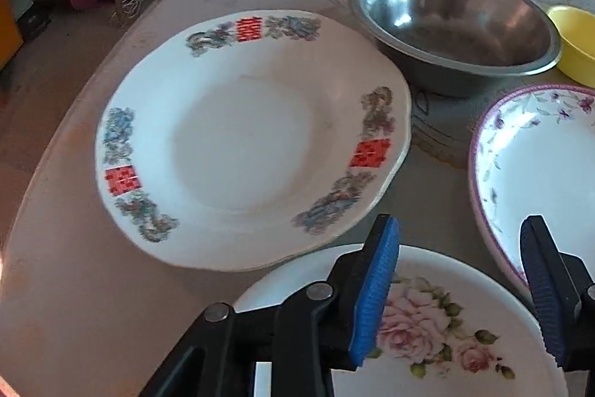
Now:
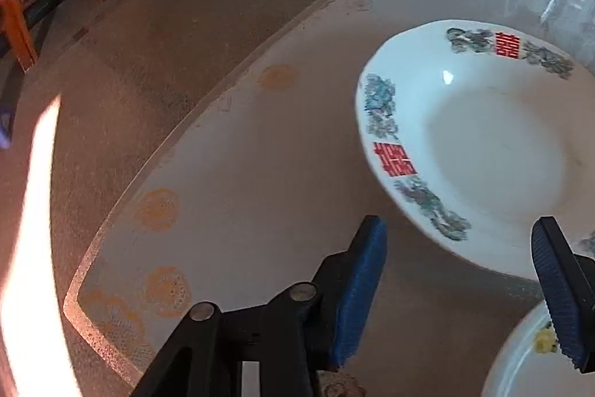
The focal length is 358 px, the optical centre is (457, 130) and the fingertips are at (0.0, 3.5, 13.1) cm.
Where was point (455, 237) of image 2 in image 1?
[156, 238]
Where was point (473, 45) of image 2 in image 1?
[214, 42]
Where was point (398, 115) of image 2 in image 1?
[134, 137]
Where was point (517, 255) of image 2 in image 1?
[225, 245]
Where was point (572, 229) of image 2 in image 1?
[297, 204]
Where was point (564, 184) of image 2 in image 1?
[307, 153]
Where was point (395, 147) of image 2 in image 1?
[125, 168]
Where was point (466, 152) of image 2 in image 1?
[205, 151]
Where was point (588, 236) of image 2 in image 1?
[309, 208]
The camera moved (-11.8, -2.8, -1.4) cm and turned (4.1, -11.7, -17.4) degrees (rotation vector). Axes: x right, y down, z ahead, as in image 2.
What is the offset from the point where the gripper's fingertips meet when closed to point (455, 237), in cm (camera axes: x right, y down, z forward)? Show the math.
Match in image 1: (156, 238)
Lens distortion: too large to triangulate
Estimated depth ≈ 14.8 cm
Right of the camera ≈ -0.1 cm
Down from the camera ≈ 4.6 cm
From the fingertips = (right, down, depth) − fingertips = (-0.1, 4.6, 14.8) − (0.0, 3.5, 13.1) = (-0.1, 1.1, 1.7) cm
Between the fingers? maybe
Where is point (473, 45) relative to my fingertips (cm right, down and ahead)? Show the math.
Match in image 1: (214, 42)
Lens distortion: too large to triangulate
Estimated depth ≈ 25.5 cm
Right of the camera ≈ 1.2 cm
Down from the camera ≈ -6.2 cm
From the fingertips = (right, down, depth) − fingertips = (1.2, -6.2, 25.5) − (0.0, 3.5, 13.1) = (1.2, -9.7, 12.4) cm
Between the fingers? no
